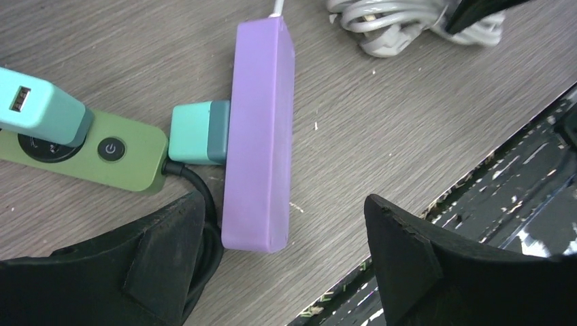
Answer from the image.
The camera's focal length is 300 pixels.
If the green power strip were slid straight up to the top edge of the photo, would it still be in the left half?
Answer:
yes
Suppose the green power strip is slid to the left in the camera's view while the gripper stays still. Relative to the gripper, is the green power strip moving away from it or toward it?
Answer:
away from it
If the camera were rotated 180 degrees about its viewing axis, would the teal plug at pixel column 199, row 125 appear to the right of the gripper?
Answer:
yes
